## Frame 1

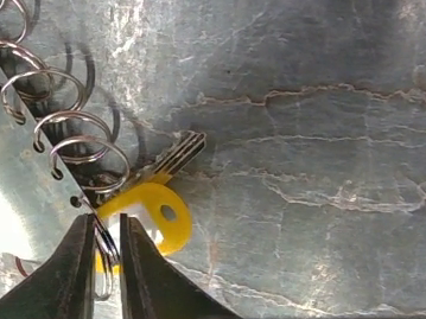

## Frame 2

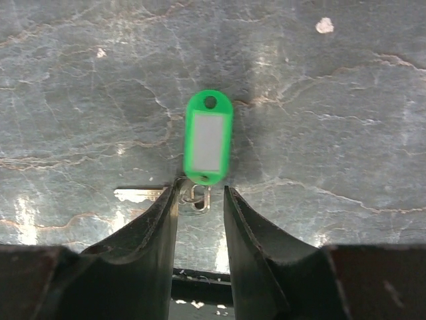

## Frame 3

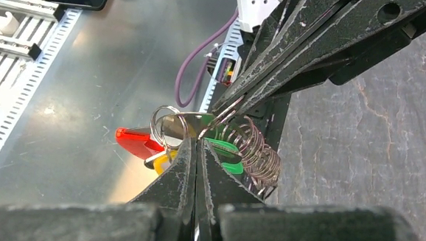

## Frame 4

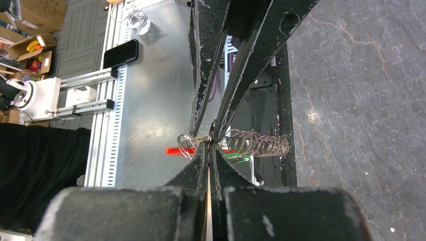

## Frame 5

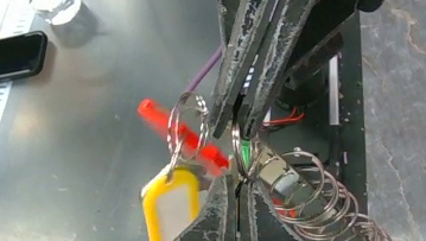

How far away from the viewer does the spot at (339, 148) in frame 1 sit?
5.4in
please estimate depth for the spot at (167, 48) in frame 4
26.0in
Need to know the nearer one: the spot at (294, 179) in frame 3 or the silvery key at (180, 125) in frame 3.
the silvery key at (180, 125) in frame 3
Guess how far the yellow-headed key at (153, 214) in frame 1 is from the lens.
5.6in
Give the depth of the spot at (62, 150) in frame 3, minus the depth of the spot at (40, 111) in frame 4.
-6.6in
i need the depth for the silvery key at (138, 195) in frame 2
6.3in
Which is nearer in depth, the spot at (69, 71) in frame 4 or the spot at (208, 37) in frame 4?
the spot at (208, 37) in frame 4
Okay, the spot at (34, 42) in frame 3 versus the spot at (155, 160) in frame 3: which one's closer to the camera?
the spot at (155, 160) in frame 3
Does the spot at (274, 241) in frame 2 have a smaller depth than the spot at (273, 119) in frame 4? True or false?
true
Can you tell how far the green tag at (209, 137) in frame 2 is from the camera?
4.8in
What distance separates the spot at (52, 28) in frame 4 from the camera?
94.5in
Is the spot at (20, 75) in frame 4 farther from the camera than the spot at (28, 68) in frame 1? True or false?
true
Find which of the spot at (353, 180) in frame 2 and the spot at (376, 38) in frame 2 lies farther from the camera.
the spot at (353, 180) in frame 2
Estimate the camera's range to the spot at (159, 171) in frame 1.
5.8in
